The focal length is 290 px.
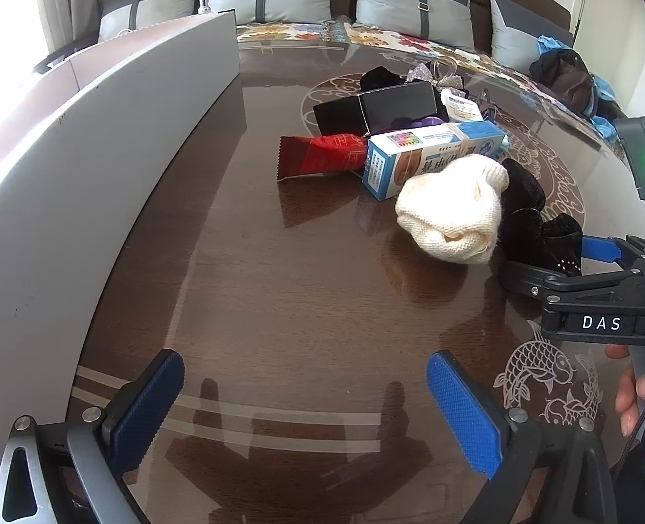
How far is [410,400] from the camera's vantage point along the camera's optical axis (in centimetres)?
12.4

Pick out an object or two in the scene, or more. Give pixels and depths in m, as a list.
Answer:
- tabletop (264, 282): 0.155 m
- red snack packet (325, 157): 0.180 m
- grey curved panel (90, 168): 0.114 m

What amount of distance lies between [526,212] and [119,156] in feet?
0.866

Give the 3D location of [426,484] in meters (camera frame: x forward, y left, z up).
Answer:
(0.100, -0.051, -0.103)

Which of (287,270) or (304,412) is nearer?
(304,412)

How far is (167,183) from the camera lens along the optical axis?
0.195 m

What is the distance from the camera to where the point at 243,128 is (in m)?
0.242

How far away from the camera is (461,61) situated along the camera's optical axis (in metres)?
0.751

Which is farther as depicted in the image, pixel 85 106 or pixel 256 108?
pixel 256 108

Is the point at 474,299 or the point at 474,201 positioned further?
the point at 474,299

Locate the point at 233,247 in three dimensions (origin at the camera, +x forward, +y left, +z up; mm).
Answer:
(166, 52, 8)

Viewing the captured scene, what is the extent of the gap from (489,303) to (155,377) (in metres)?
0.178

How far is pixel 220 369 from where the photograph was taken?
126 millimetres

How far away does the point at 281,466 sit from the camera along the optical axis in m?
0.103

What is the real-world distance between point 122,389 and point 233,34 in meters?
0.399

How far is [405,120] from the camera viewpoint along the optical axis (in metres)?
0.205

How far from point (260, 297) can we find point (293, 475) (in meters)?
0.091

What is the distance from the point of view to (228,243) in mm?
167
